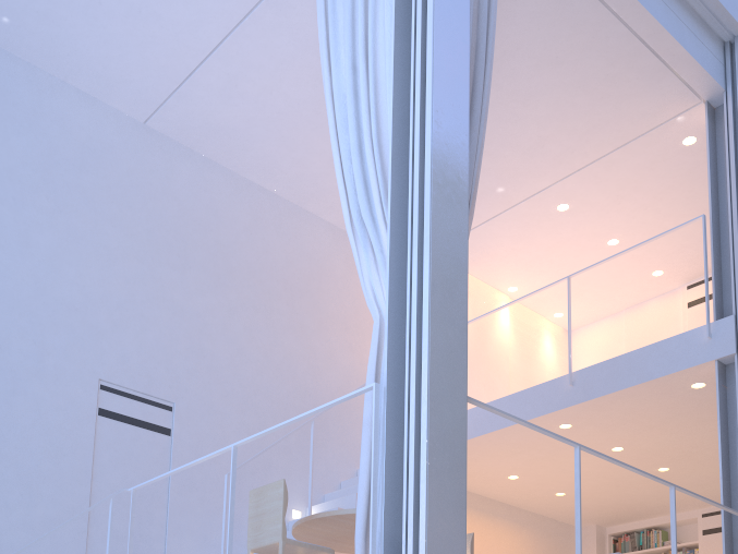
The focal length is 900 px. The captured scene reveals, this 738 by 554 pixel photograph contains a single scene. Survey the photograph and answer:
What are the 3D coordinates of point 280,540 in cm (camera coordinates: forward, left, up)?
(280, 28, -80)

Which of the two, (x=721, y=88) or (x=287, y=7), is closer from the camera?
(x=287, y=7)

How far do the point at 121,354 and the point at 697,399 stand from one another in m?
2.57

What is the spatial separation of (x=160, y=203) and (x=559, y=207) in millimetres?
2033

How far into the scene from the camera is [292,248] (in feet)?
16.3

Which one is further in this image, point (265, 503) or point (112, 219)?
point (112, 219)

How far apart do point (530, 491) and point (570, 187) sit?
170cm

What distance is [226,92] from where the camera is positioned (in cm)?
440

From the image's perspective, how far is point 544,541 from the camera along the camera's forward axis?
5833 millimetres

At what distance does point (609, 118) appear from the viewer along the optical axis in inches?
179

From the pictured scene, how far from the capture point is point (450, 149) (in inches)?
107

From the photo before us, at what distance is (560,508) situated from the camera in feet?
18.9

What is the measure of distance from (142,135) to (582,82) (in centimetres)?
193

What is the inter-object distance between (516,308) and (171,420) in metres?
2.62

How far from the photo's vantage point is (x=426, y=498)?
7.17 feet

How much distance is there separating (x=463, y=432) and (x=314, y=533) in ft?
3.46

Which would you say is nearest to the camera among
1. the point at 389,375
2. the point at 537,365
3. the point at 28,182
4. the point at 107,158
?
the point at 389,375

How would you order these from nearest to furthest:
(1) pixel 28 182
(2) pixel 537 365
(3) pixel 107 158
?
(1) pixel 28 182 → (3) pixel 107 158 → (2) pixel 537 365

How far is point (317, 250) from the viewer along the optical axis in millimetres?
5081

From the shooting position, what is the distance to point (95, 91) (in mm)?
4385

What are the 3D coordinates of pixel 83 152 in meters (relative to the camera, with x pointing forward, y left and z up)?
(4.26, 1.24, 0.51)

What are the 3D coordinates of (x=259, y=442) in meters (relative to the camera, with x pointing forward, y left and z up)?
(4.33, 0.52, -0.75)

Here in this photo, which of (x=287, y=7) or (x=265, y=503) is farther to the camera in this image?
(x=287, y=7)
